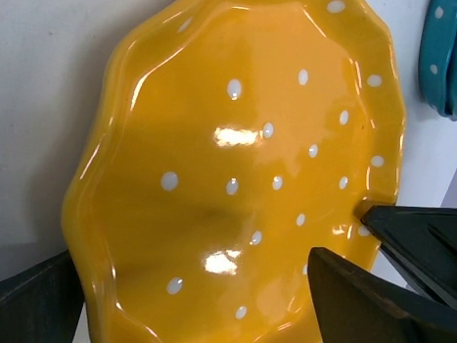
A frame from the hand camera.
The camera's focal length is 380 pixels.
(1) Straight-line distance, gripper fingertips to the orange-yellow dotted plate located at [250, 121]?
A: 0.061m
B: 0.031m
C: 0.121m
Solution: A
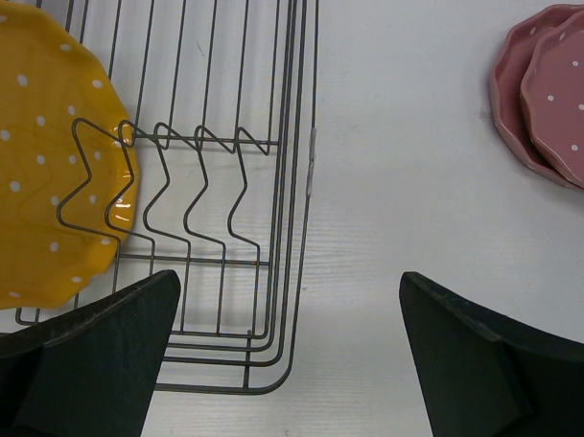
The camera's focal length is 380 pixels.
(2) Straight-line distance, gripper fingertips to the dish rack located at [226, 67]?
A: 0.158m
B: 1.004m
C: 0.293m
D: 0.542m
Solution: C
